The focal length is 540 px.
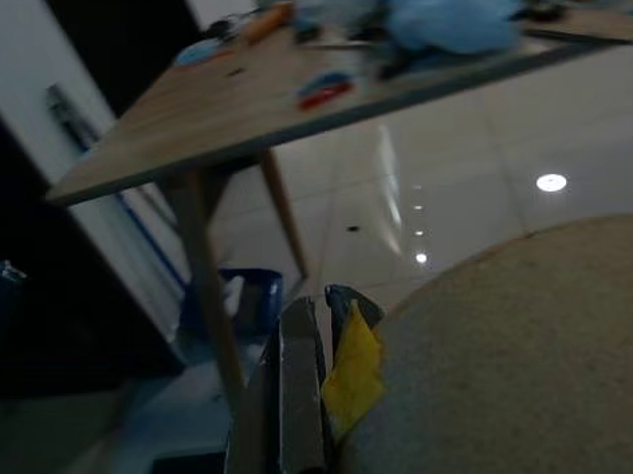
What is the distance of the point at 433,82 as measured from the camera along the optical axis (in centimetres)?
56.5

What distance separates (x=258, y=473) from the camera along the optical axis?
6.7 centimetres

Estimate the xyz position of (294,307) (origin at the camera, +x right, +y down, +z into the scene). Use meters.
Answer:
(-0.005, 0.015, 0.120)

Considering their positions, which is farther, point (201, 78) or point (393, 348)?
point (201, 78)

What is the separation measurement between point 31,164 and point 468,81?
0.910 meters

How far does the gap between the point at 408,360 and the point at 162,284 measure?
1.404 meters

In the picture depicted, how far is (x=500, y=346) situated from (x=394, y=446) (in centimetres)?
1.6

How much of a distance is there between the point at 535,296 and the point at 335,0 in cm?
63.8

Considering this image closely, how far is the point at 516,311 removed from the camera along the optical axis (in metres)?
0.062

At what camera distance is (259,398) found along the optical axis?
0.256 ft

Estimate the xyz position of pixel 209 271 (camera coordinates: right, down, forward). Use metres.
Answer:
(-0.173, 0.055, 0.875)

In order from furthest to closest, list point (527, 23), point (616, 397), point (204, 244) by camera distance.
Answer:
point (204, 244) > point (527, 23) > point (616, 397)

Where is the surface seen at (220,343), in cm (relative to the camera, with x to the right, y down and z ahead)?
(-16.6, 18.3, 93.1)

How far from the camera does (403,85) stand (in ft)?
1.927

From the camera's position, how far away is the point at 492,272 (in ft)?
0.225

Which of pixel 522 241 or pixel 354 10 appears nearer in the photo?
pixel 522 241

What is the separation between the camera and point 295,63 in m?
0.817

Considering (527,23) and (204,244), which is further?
(204,244)

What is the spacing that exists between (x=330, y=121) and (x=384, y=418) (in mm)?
568

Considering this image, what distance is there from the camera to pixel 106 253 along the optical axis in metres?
1.235

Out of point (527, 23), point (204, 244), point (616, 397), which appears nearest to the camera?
point (616, 397)

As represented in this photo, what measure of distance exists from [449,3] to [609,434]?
1.822 ft

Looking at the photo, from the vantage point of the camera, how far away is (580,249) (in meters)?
0.066
